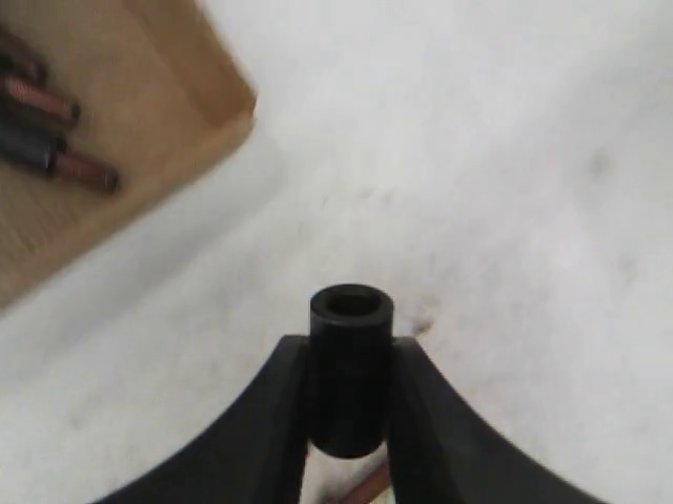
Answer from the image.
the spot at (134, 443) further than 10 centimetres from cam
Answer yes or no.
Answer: yes
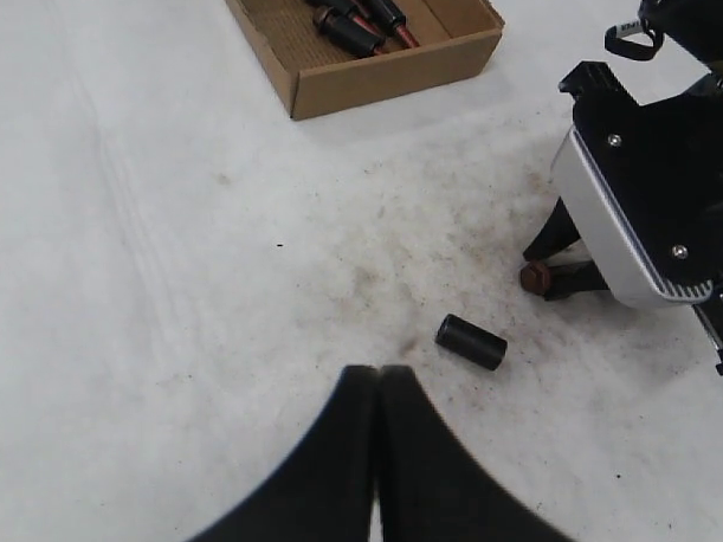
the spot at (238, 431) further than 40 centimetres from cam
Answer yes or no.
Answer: no
